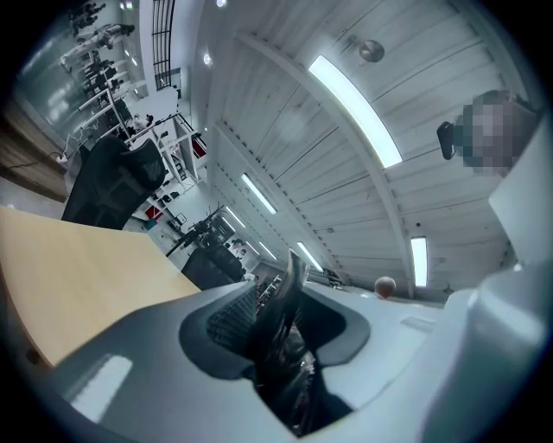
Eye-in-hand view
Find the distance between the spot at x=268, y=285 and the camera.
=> 4.03 metres
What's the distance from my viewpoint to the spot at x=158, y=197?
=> 2.09 metres
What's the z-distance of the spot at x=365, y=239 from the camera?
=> 1.64 metres
